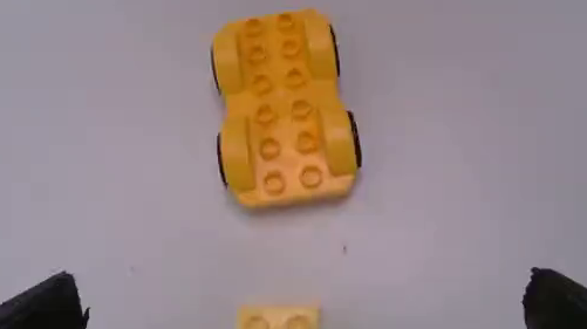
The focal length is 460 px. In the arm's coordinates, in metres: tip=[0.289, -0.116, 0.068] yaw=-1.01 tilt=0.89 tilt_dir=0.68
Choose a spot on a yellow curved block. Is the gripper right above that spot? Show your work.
Yellow curved block: pixel (275, 62)
Spot straight below the gripper: (341, 317)
Offset right in the picture ~ -0.025 m
Offset up in the picture ~ 0.113 m
Picture right, in the arm's axes = (cos(yaw), sin(yaw)) = (cos(-1.01), sin(-1.01)) = (0.532, -0.847)
Picture up, in the arm's axes = (-sin(yaw), cos(yaw)) = (0.847, 0.532)
Move = offset right * picture right + offset up * picture up = -0.025 * (0.532, -0.847) + 0.113 * (0.847, 0.532) = (0.082, 0.081) m
New position = tip + move = (0.289, -0.116) + (0.082, 0.081) = (0.371, -0.035) m
Distance to move = sqrt(0.082**2 + 0.081**2) = 0.115 m
Lined up (within 0.02 m)? 0.115 >= 0.02, so no
